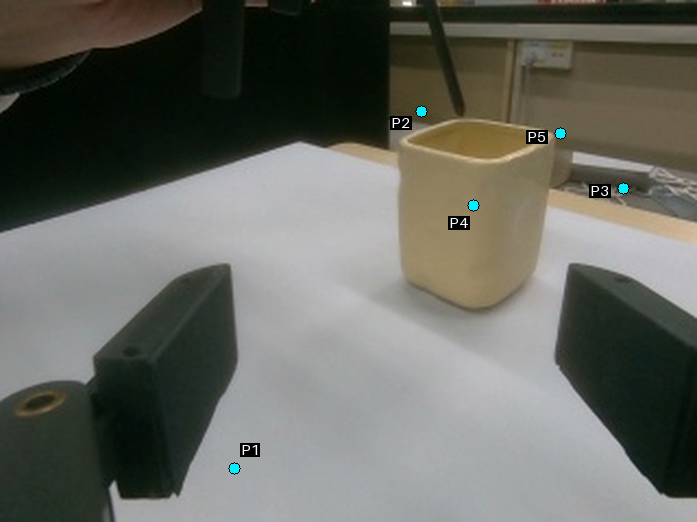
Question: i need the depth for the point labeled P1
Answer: About 23.3 cm.

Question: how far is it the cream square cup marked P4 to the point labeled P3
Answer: About 156.3 cm.

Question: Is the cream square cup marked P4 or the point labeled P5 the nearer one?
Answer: The cream square cup marked P4.

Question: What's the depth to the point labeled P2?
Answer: About 164.9 cm.

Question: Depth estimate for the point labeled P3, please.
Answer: About 157.4 cm.

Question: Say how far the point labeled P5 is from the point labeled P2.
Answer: About 46.7 cm.

